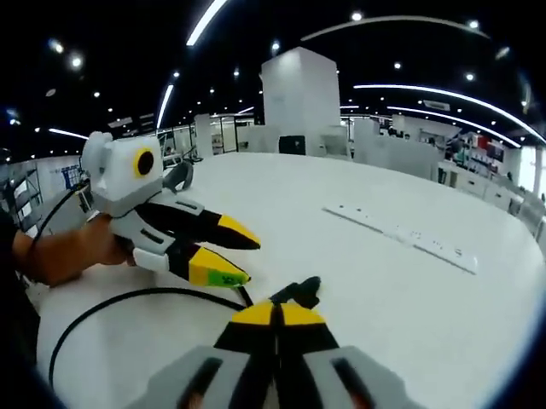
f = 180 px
In camera coordinates, the spot at pixel (276,156) has a depth of 110.8 centimetres.
The Euclidean distance from the spot at pixel (357,238) to the spot at pixel (386,89) measures 598.5 centimetres.
The estimated depth of the spot at pixel (171,171) from the camera is 49.1 centimetres.
The segment joining the spot at pixel (276,156) and the spot at pixel (293,290) has a length of 104.9 centimetres.
The photo places the spot at pixel (357,238) at a depth of 23.6 centimetres.
Of the two, the spot at pixel (293,290) and the spot at pixel (378,131), the one nearest the camera is the spot at pixel (293,290).
